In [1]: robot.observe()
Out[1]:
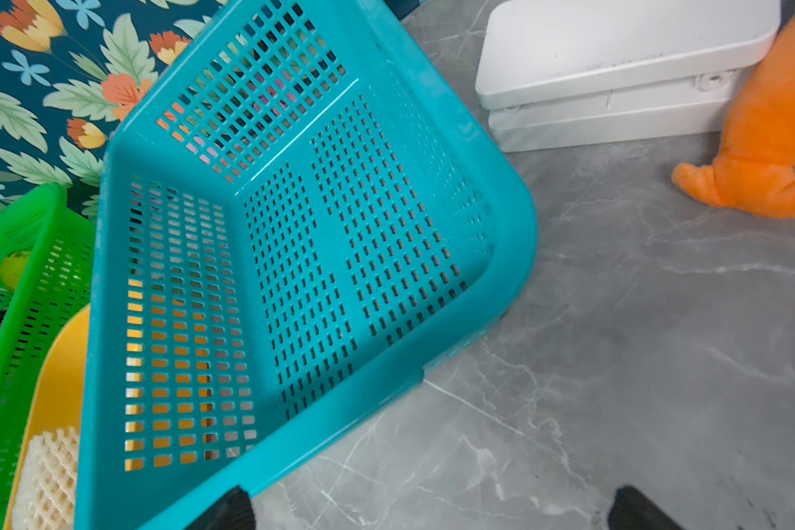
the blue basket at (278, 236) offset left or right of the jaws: 0.14 metres to the left
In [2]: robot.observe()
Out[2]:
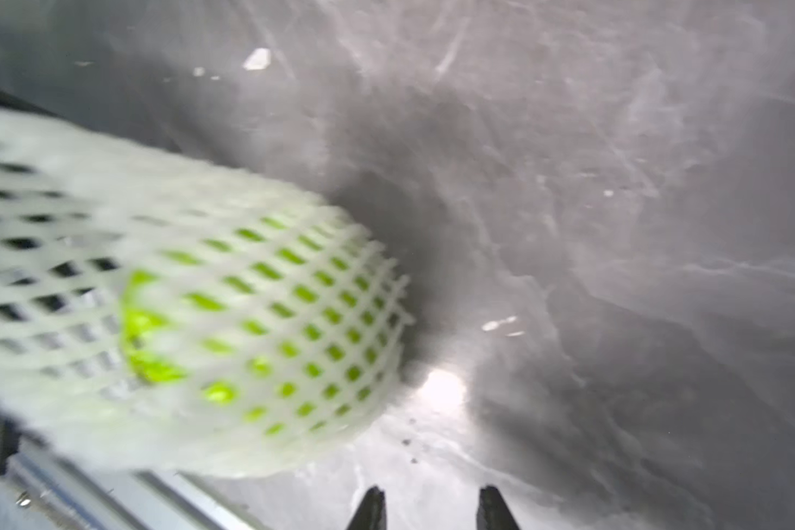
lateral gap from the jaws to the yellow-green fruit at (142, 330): 0.06 metres to the left
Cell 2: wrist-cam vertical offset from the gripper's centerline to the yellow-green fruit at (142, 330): 0.05 metres up
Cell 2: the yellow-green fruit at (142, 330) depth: 0.08 metres
